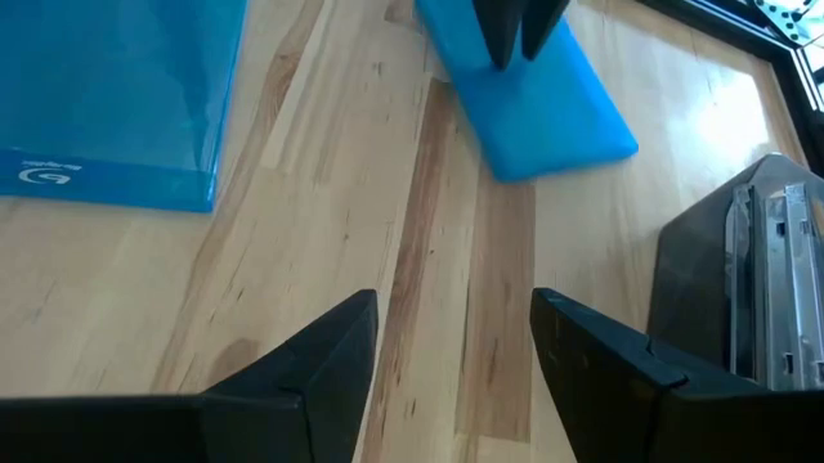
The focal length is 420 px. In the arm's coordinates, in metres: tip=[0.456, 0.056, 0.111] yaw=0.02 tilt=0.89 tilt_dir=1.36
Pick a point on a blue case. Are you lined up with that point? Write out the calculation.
Blue case: pixel (119, 64)
Going straight down, the gripper lands at: (377, 376)
Error right in the picture ≈ -0.152 m
Error up in the picture ≈ 0.146 m
Picture right, in the arm's axes = (cos(yaw), sin(yaw)) = (cos(0.02), sin(0.02)) = (1.000, 0.020)
Picture up, in the arm's axes = (-sin(yaw), cos(yaw)) = (-0.020, 1.000)
Move = error right · picture right + error up · picture up = -0.152 · (1.000, 0.020) + 0.146 · (-0.020, 1.000) = (-0.155, 0.143) m
Target = tip + move = (0.456, 0.056) + (-0.155, 0.143) = (0.301, 0.199) m
Length of the move = √((-0.155)² + 0.143²) = 0.211 m
Lined up (within 0.02 m)? 0.211 ≥ 0.02, so no
